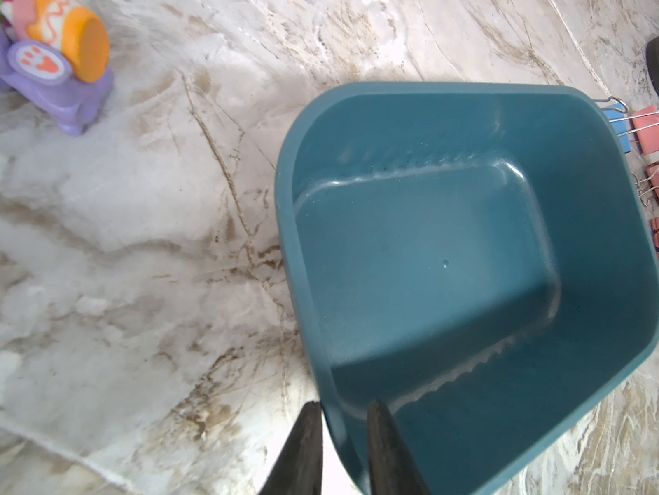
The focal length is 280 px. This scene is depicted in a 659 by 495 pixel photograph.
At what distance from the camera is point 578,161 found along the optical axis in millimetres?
194

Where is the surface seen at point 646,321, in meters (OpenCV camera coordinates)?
(0.209, 0.045, 0.168)

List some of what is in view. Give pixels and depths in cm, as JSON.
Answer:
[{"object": "purple-and-orange toy", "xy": [40, 63], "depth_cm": 10.7}, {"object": "dark teal storage box", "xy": [426, 257], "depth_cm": 18.7}]

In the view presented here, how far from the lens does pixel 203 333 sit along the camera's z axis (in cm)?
13.9

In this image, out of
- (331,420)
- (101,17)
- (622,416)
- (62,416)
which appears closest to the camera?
(331,420)

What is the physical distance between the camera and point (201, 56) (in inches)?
6.43

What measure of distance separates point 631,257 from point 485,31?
0.719 feet

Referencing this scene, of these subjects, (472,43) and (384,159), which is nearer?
(384,159)

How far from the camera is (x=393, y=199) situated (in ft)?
0.609

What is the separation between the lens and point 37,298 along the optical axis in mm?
123

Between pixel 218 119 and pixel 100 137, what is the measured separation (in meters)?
0.054

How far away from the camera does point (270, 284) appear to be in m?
0.154

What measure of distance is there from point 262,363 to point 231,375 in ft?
0.050

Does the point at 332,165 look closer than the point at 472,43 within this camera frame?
Yes

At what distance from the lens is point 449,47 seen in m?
0.235

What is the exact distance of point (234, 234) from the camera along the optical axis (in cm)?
15.2

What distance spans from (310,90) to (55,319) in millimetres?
170

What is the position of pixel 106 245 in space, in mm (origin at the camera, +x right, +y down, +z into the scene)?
(-100, -1, 133)
